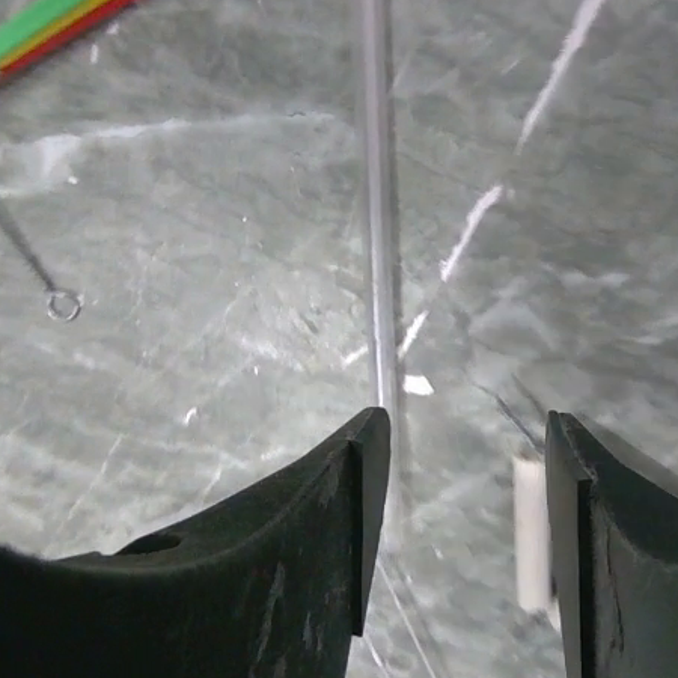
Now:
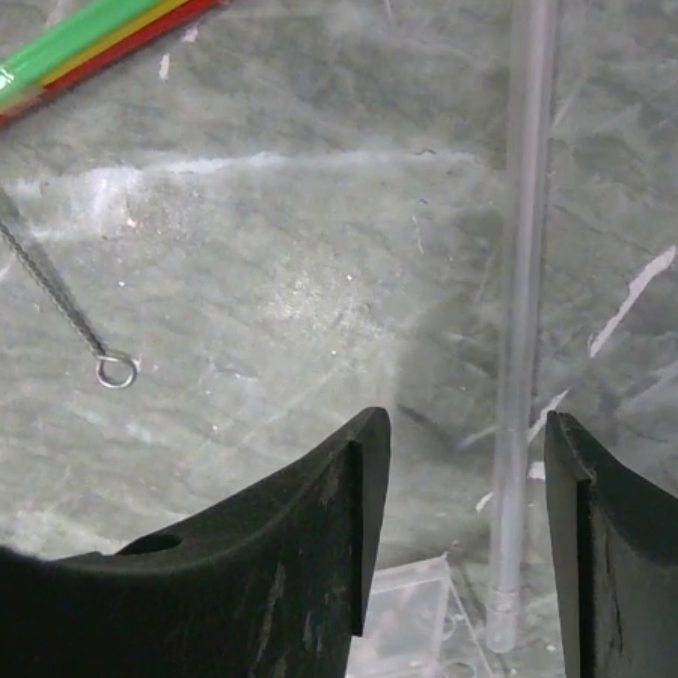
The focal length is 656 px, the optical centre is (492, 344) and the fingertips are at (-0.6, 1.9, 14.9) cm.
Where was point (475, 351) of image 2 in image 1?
[349, 278]
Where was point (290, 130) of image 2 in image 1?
[192, 100]
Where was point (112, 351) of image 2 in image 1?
[60, 289]
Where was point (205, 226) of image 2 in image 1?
[130, 181]
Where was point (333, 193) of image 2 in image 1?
[228, 150]
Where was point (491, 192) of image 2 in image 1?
[350, 143]
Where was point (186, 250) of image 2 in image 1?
[116, 201]
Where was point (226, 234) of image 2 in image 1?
[146, 186]
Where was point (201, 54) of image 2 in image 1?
[121, 43]
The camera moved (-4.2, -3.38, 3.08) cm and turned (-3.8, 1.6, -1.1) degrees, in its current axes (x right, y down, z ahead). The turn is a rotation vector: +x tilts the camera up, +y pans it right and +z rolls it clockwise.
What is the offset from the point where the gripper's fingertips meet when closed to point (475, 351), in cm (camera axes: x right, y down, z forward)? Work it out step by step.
In image 1: (349, 278)
Lens distortion: small
Without the rotation = (349, 278) rotated by (3.8, -1.6, 1.1) degrees = (330, 230)
Shift in x = 330 - 475 = -145 px
Pixels from centre = 330 - 492 = -162 px
Depth = (focal length * move right - pixels from centre * move ahead) / shift = (656 * (-4.2) - (-162) * 3.08) / (-145) = (-2755.2 - (-498.96)) / (-145) = -2256.24 / (-145) = 15.6 cm
Right of the camera = (x - centre x) * depth / focal length = (475 - 492) * 15.6 / 656 = -0.4 cm
Down from the camera = (y - centre y) * depth / focal length = (351 - 344) * 15.6 / 656 = 0.2 cm
From the fingertips = (right, down, depth) - fingertips = (-0.4, 0.2, 15.6) - (-0.6, 1.9, 14.9) = (0.2, -1.7, 0.7) cm
Would closing now pinch that exact spot? no
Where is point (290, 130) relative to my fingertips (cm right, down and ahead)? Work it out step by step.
In image 1: (192, 100)
Lens distortion: small
Without the rotation = (192, 100) rotated by (3.8, -1.6, 1.1) degrees = (166, 39)
Shift in x = 166 - 290 = -124 px
Pixels from centre = 166 - 492 = -326 px
Depth = (focal length * move right - pixels from centre * move ahead) / shift = (656 * (-4.2) - (-326) * 3.08) / (-124) = (-2755.2 - (-1004.08)) / (-124) = -1751.12 / (-124) = 14.1 cm
Right of the camera = (x - centre x) * depth / focal length = (290 - 492) * 14.1 / 656 = -4.3 cm
Down from the camera = (y - centre y) * depth / focal length = (130 - 344) * 14.1 / 656 = -4.6 cm
From the fingertips = (right, down, depth) - fingertips = (-4.3, -4.6, 14.1) - (-0.6, 1.9, 14.9) = (-3.7, -6.5, -0.8) cm
Would closing now pinch that exact spot? no
